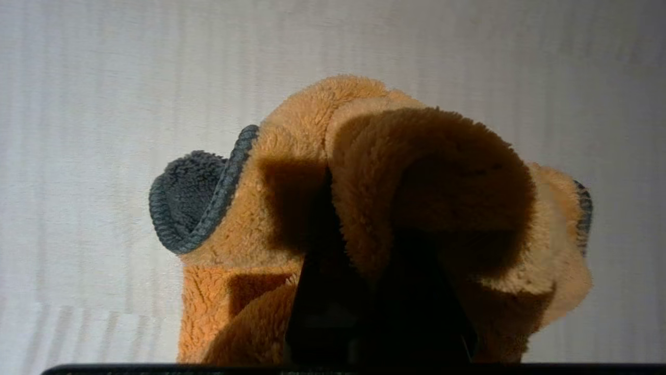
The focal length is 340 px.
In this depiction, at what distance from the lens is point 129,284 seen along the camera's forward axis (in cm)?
17.8

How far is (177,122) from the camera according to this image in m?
0.182

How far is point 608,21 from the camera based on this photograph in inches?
7.87

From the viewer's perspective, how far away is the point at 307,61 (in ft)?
0.612

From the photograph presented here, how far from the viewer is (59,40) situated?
178 millimetres

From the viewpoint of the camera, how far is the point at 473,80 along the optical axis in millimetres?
194

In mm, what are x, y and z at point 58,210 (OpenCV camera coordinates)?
(-149, 12, 179)

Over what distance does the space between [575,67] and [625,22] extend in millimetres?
42

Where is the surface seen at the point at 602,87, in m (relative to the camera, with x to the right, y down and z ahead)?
(0.161, -0.061, 0.200)

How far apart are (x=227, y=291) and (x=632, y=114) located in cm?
24.7

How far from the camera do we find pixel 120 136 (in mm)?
181

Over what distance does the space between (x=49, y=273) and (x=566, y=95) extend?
1.013 feet

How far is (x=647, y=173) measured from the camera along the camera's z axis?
20.1 cm

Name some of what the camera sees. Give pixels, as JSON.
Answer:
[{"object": "cloth", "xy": [416, 166]}]

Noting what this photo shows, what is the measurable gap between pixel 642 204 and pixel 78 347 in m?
0.331
